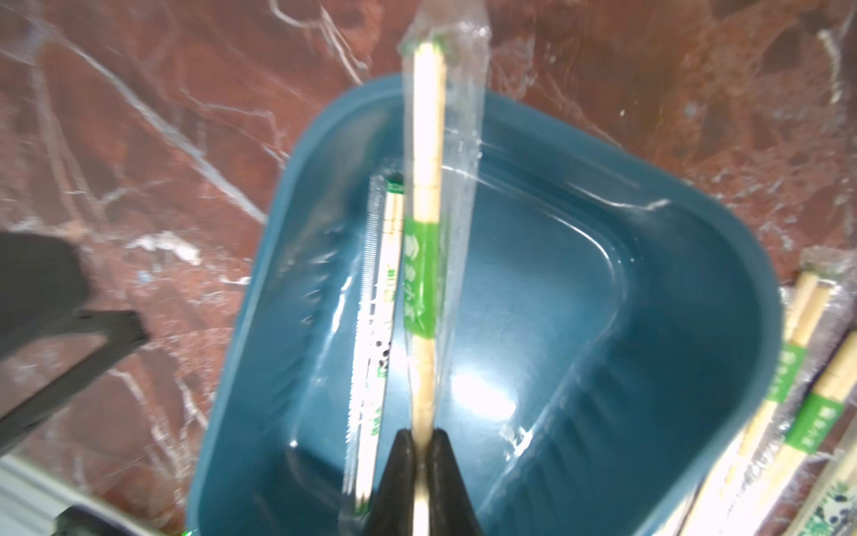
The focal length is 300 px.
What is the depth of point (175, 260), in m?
0.196
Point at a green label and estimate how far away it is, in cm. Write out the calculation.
Position in the image: (421, 239)
Edges: (418, 335), (421, 222)
Size in pixels = √((421 − 418)² + (335 − 222)²) = 113 px
Physical size ≈ 2.6 cm
Distance from the camera = focal length × physical size / size in pixels = 300 × 2.6 / 113 = 6.9 cm
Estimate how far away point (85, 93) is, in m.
0.185
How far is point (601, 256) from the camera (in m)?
0.144
